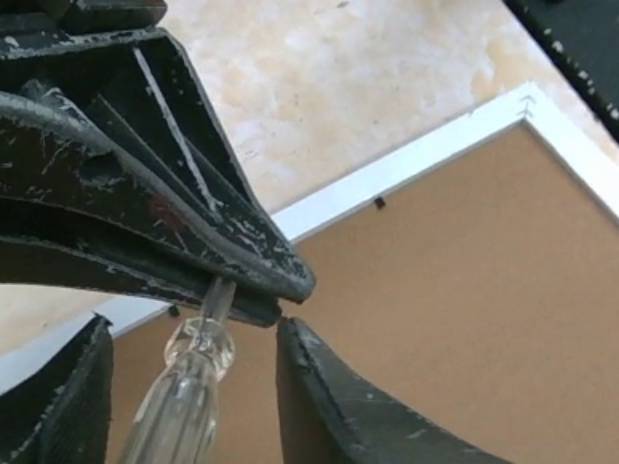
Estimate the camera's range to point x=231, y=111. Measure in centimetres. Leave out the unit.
42.3
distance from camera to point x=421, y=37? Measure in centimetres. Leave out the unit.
44.0
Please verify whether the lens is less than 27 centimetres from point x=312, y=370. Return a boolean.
True
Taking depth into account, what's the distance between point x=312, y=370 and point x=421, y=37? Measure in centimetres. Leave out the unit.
35.9
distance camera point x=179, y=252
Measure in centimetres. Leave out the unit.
15.8
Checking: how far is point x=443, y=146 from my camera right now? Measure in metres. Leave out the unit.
0.376
